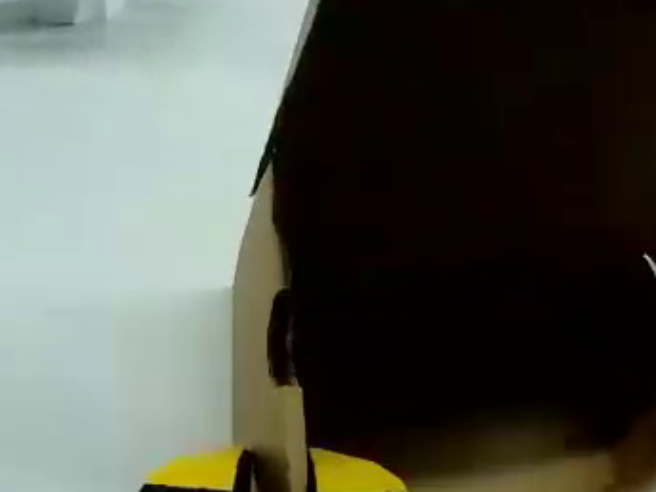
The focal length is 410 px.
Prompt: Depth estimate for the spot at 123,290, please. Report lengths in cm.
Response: Looks like 18.6 cm.

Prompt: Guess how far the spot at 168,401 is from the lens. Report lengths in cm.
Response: The depth is 16.0 cm.

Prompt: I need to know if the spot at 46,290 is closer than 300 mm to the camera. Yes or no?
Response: Yes

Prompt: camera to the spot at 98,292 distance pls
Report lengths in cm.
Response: Roughly 18.0 cm.

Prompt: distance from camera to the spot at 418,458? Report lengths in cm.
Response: Estimated at 17.3 cm.

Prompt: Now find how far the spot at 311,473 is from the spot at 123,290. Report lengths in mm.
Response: 147 mm

